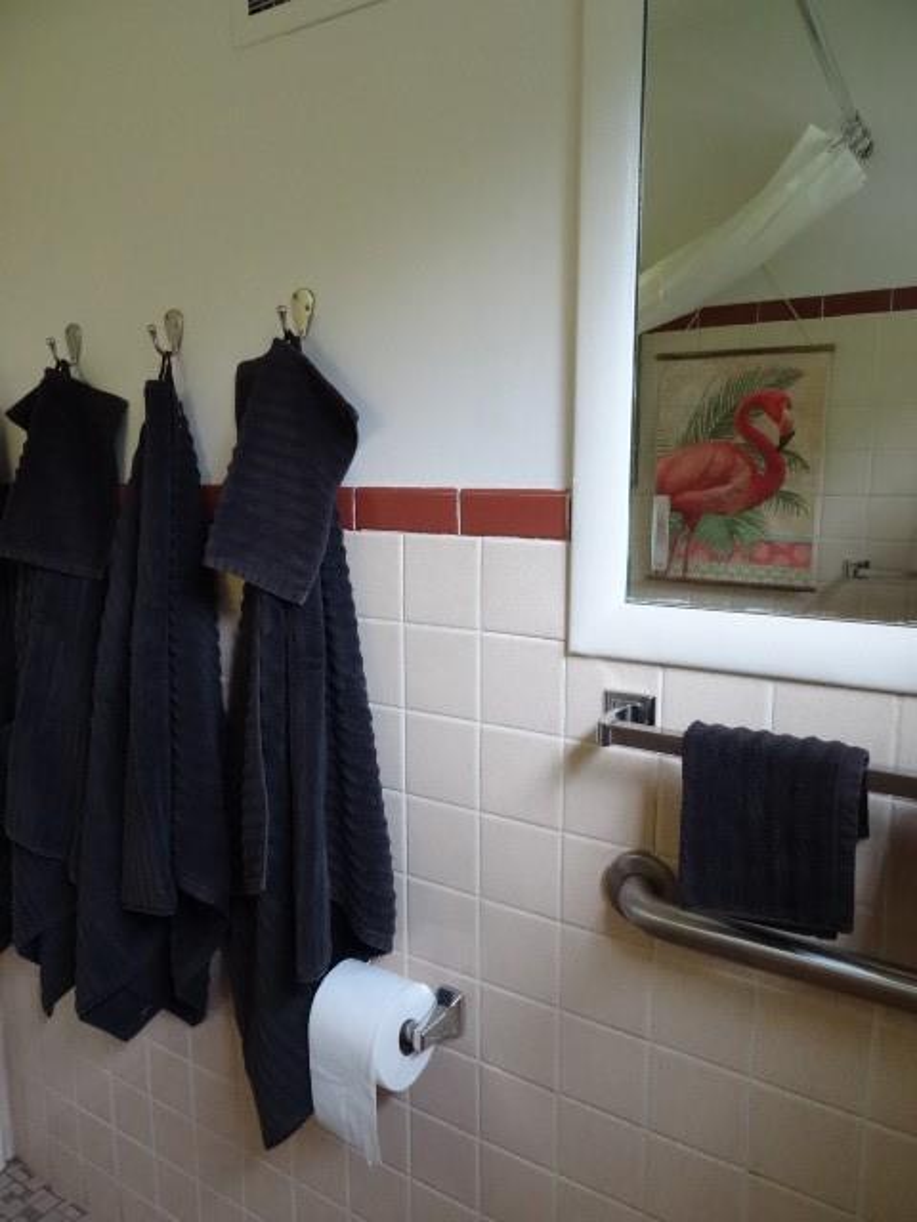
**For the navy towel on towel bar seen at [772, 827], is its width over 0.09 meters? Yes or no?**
Yes.

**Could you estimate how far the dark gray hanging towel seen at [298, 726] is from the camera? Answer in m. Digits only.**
1.22

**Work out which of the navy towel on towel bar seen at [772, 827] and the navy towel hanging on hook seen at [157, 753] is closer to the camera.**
navy towel on towel bar

